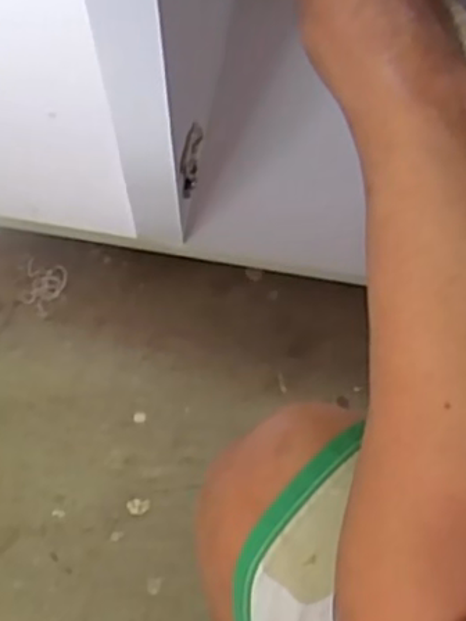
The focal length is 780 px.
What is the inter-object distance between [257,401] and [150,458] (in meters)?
0.102

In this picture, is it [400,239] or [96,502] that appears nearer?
[400,239]

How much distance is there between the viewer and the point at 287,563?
317 millimetres

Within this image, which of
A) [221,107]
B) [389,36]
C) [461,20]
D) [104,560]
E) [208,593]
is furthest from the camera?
[221,107]

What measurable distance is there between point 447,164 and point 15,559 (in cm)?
48.8

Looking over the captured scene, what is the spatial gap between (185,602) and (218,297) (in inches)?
10.12

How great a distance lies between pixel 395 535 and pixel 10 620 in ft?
1.416

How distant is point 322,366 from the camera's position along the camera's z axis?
67.6 cm

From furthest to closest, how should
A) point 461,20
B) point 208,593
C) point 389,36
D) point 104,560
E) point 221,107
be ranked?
point 221,107
point 104,560
point 208,593
point 461,20
point 389,36

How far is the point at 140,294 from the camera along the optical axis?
70.5 cm

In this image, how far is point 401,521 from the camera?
0.882 ft

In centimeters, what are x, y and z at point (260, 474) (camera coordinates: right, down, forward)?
(1.2, 7.1, 33.6)

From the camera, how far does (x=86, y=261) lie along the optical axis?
2.336 ft

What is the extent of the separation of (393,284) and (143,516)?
0.410 meters

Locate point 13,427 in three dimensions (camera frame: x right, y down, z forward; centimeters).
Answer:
(-18.5, 9.9, 66.2)

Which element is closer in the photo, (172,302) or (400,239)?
(400,239)

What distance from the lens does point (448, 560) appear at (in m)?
0.262

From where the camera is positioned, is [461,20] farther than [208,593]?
No

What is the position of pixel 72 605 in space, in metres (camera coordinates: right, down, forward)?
(-0.123, 0.227, 0.607)

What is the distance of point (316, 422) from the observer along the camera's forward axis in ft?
1.145

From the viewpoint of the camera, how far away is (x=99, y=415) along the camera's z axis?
66.6 cm

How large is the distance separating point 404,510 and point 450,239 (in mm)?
98

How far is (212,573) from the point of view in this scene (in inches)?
13.93
